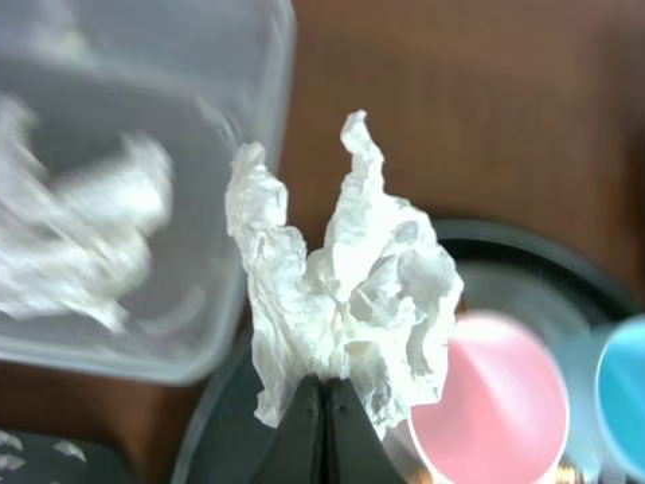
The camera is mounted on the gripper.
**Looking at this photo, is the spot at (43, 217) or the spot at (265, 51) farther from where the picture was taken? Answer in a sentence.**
Between the spot at (43, 217) and the spot at (265, 51), the object deeper in the scene is the spot at (265, 51).

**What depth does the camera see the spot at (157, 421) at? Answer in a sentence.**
The spot at (157, 421) has a depth from the camera of 244mm.

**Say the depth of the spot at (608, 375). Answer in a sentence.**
The spot at (608, 375) appears at a camera distance of 244mm.

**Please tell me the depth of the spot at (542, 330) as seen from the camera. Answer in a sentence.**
The camera is separated from the spot at (542, 330) by 297mm.

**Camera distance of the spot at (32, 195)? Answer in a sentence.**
The z-distance from the camera to the spot at (32, 195) is 238mm.

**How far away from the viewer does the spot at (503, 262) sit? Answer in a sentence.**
The range from the camera to the spot at (503, 262) is 303mm.

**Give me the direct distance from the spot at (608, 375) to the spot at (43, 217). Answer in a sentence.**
The spot at (608, 375) and the spot at (43, 217) are 327mm apart.

